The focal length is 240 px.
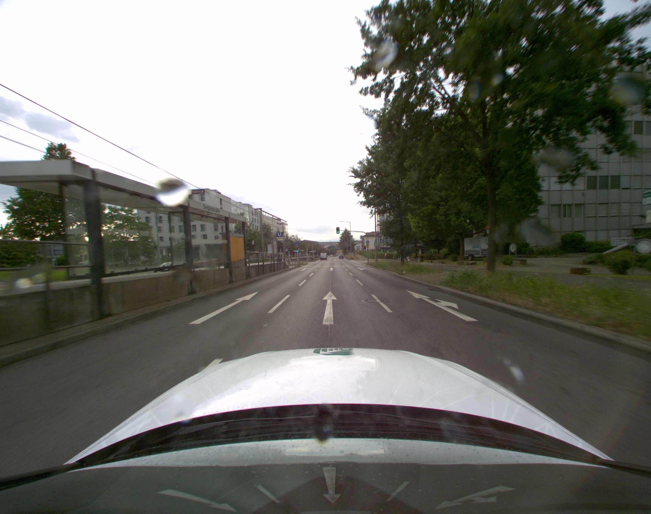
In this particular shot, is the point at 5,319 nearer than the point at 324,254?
Yes

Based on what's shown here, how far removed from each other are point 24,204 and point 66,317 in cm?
2886

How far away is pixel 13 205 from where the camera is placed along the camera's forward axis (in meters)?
22.7

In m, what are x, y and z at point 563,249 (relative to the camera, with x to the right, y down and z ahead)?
(25.18, -0.70, 26.27)

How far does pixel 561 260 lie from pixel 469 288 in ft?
65.2

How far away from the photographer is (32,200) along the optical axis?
2262 centimetres

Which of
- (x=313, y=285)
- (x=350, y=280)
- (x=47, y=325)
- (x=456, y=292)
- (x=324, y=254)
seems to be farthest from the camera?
(x=324, y=254)

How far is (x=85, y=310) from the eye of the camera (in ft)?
17.4

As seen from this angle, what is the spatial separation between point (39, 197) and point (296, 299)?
3042 centimetres

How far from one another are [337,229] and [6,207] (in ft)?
118

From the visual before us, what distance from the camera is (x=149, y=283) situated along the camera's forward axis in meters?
7.13

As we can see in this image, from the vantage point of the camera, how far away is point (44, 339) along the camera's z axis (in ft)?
13.9

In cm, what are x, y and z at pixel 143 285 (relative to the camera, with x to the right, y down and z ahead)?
(-529, 84, 689)

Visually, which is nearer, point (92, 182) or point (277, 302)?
point (92, 182)

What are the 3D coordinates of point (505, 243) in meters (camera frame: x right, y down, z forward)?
(21.59, -1.43, 29.88)

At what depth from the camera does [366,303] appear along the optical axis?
7.56 metres

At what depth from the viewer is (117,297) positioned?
602 centimetres

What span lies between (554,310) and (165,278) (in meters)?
10.7

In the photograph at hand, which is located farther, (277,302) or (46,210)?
(46,210)

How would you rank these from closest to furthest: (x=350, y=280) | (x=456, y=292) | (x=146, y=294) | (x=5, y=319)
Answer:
(x=5, y=319) → (x=146, y=294) → (x=456, y=292) → (x=350, y=280)

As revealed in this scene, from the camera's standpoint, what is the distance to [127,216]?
56.5 metres

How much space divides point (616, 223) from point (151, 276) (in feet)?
155

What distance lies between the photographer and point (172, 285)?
8.17 m
